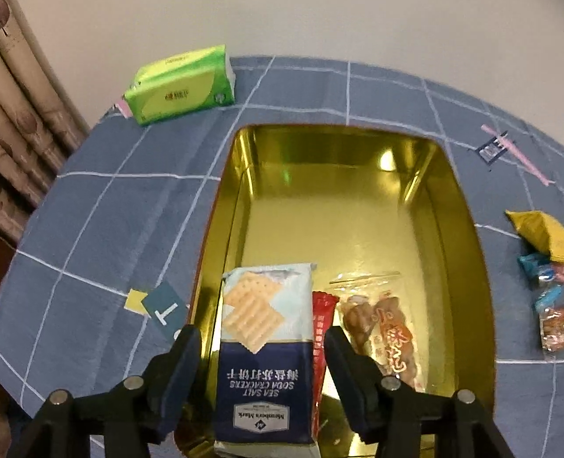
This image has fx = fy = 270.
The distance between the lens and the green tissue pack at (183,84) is 0.280 m.
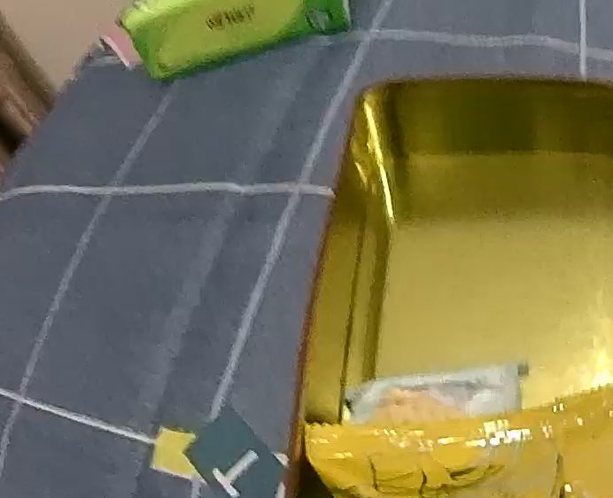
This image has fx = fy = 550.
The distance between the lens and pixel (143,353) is 0.237 m.
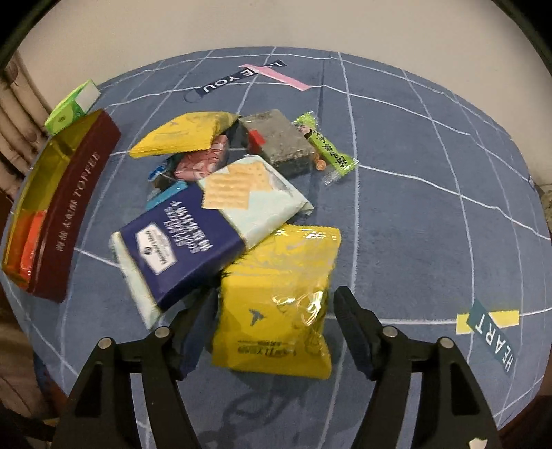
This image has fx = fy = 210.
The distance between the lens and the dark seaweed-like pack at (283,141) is 0.147 m.
